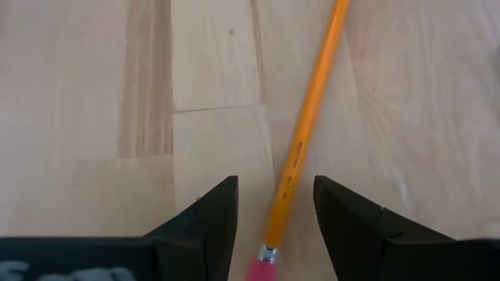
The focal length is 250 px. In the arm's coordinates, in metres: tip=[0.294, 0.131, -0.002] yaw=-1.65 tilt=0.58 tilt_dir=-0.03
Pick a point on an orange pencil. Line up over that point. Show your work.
Orange pencil: at (262, 269)
Spot straight below the gripper: (274, 185)
Error right in the image: about -0.006 m
Error up in the image: about -0.037 m
Image right, in the arm's axes = (cos(yaw), sin(yaw)) = (cos(-1.65), sin(-1.65)) = (-0.079, -0.997)
Image up, in the arm's axes = (-sin(yaw), cos(yaw)) = (0.997, -0.079)
Move = error right * image right + error up * image up = -0.006 * (-0.079, -0.997) + (-0.037) * (0.997, -0.079) = (-0.036, 0.009) m
Goal = tip + move = (0.294, 0.131) + (-0.036, 0.009) = (0.258, 0.140) m
Length of the move = sqrt((-0.036)^2 + 0.009^2) = 0.037 m
Lined up to begin with (within 0.02 m)? 0.037 >= 0.02, so no
